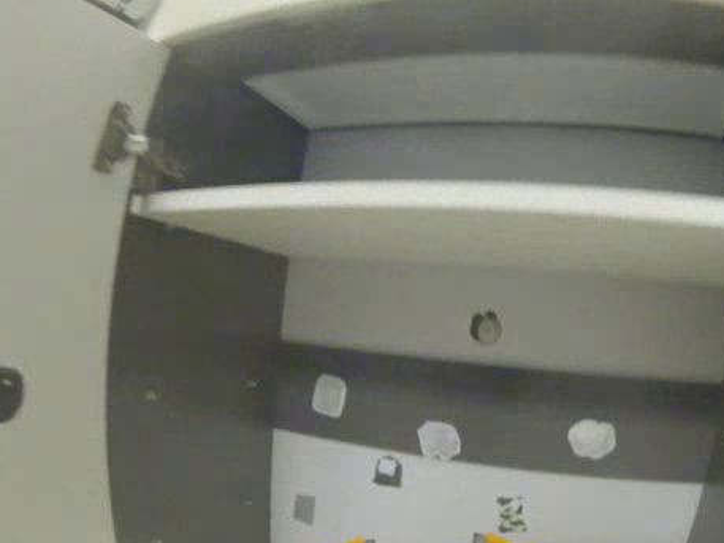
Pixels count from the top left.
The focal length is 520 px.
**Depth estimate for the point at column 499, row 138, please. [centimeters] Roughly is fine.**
Close to 54 cm.

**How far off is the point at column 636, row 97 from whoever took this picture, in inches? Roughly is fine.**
Roughly 15 in.

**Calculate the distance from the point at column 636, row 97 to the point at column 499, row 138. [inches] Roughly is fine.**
Approximately 7 in.

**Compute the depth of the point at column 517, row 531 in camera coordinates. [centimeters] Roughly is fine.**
About 48 cm from the camera.

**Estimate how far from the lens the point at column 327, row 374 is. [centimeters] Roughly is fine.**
About 59 cm from the camera.

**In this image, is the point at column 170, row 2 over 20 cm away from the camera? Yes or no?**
Yes

